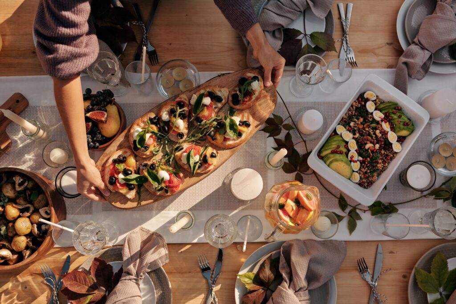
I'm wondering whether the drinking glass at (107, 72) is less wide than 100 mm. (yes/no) Yes
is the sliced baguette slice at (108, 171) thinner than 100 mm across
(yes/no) Yes
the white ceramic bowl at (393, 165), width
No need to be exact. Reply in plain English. Approximately 190 mm.
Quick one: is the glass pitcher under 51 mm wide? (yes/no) No
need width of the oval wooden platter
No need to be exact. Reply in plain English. Roughly 204 mm.
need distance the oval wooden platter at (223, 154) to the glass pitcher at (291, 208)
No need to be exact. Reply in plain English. Straight line: 204 mm.
